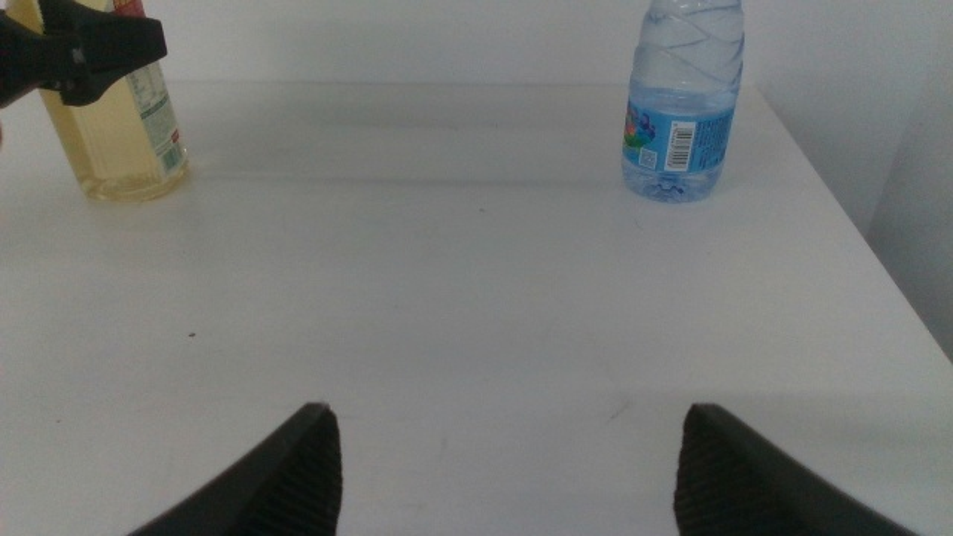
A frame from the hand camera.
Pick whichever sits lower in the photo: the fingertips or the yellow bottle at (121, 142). The fingertips
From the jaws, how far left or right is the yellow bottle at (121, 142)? Left 22.8 cm
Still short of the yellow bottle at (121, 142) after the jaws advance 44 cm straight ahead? Nope
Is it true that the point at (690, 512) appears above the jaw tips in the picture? Nope
